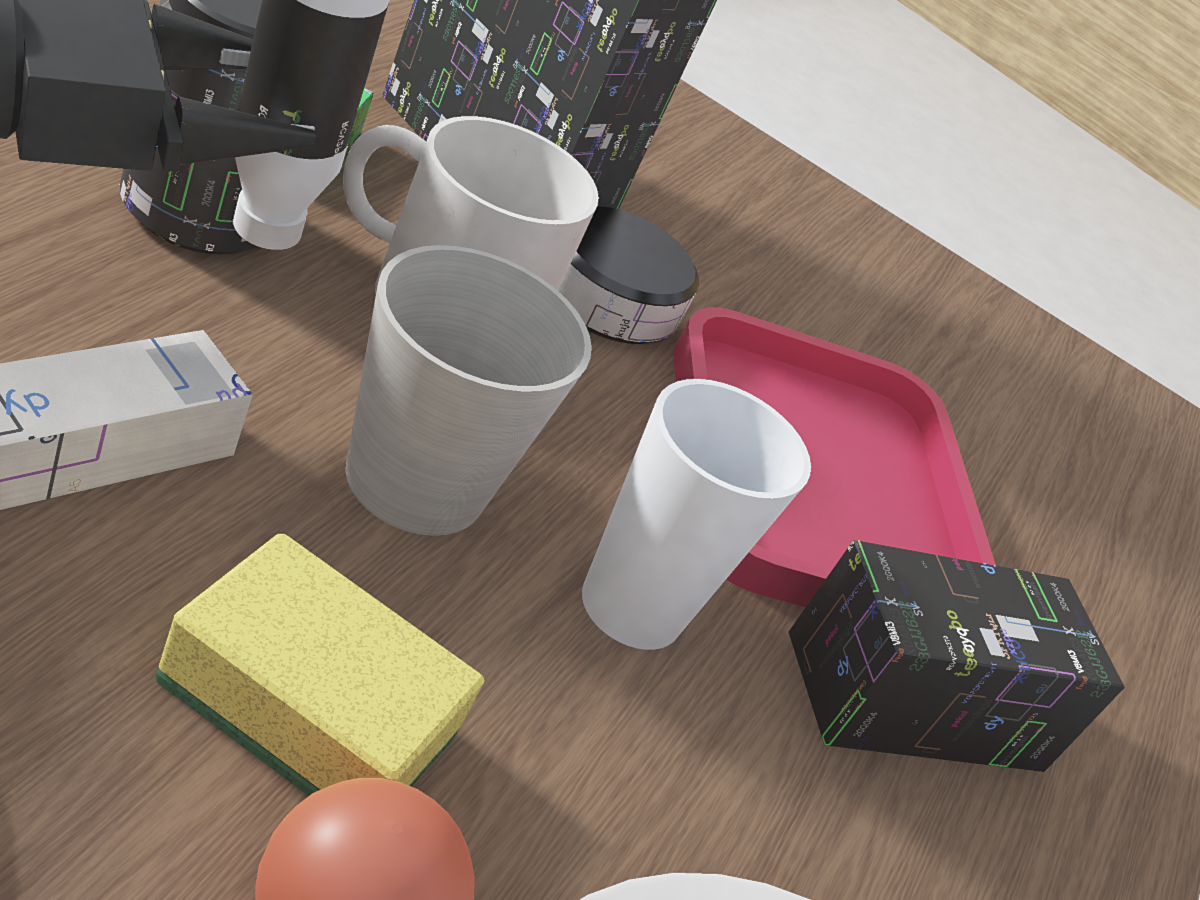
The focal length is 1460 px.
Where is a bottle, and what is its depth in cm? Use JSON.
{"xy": [307, 89], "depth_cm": 57.7}
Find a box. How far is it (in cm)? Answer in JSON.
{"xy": [950, 659], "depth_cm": 59.7}
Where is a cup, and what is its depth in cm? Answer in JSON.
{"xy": [445, 415], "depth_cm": 57.0}
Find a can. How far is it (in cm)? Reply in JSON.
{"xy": [629, 278], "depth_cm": 77.6}
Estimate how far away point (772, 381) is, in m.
0.82
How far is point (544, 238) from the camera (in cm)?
68.5
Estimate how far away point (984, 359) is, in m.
0.94
